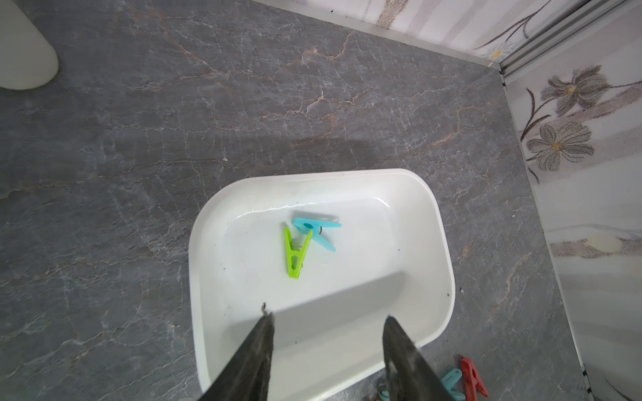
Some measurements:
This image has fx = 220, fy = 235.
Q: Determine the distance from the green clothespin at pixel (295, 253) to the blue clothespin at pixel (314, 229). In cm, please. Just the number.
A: 3.1
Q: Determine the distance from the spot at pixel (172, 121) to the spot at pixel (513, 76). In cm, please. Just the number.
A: 73.3
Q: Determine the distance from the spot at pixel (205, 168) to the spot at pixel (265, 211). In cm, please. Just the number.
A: 7.0
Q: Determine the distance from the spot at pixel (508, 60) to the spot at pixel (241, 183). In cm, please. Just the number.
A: 70.1
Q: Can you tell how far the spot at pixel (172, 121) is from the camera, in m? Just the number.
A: 0.218
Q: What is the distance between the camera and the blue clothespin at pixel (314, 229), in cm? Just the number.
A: 24.0
